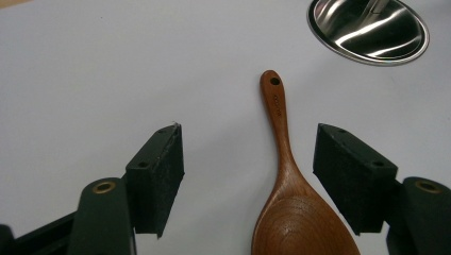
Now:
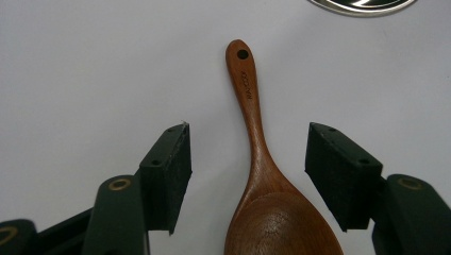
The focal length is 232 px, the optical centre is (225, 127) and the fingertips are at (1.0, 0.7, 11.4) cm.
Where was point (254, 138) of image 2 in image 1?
[283, 148]
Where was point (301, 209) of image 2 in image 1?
[321, 212]
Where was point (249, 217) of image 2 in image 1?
[275, 214]
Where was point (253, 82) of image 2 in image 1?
[283, 103]
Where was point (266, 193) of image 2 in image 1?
[292, 195]
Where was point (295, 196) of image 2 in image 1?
[316, 199]
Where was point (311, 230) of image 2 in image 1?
[329, 231]
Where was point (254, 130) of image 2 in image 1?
[283, 141]
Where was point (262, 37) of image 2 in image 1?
[289, 72]
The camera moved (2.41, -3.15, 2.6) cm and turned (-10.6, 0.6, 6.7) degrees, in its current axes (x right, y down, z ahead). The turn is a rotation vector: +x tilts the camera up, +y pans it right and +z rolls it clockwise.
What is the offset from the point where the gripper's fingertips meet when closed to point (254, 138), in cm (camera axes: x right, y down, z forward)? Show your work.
Match in image 1: (283, 148)
Lens distortion: small
With the camera's turn undone = (283, 148) rotated by (10.6, -0.6, -6.7) degrees = (280, 98)
Parallax in y = 98 − 138 = -40 px
Pixels from centre = 98 − 127 = -29 px
Depth = (focal length × move down − pixels from centre × move ahead) / parallax = (232 × (-3.15) − (-29) × 2.6) / (-40) = (-730.8 − (-75.4)) / (-40) = -655.4 / (-40) = 16.4 cm
Right of the camera = (x − centre x) × depth / focal length = (254 − 225) × 16.4 / 232 = 2.0 cm
Down from the camera = (y − centre y) × depth / focal length = (138 − 127) × 16.4 / 232 = 0.8 cm
Offset = (right, down, depth) − fingertips = (2.0, 0.8, 16.4) − (1.0, 0.7, 11.4) = (1.0, 0.1, 5.0) cm
Between the fingers? no
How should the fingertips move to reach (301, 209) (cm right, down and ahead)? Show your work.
Match in image 1: (321, 212)
Lens distortion: small
With the camera's turn undone = (321, 212) rotated by (10.6, -0.6, -6.7) degrees = (320, 155)
Parallax in y = 155 − 209 = -54 px
Pixels from centre = 155 − 127 = 28 px
Depth = (focal length × move down − pixels from centre × move ahead) / parallax = (232 × (-3.15) − 28 × 2.6) / (-54) = (-730.8 − 72.8) / (-54) = -803.6 / (-54) = 14.9 cm
Right of the camera = (x − centre x) × depth / focal length = (301 − 225) × 14.9 / 232 = 4.9 cm
Down from the camera = (y − centre y) × depth / focal length = (209 − 127) × 14.9 / 232 = 5.3 cm
Offset = (right, down, depth) − fingertips = (4.9, 5.3, 14.9) − (1.0, 0.7, 11.4) = (3.9, 4.6, 3.5) cm
Between the fingers? no
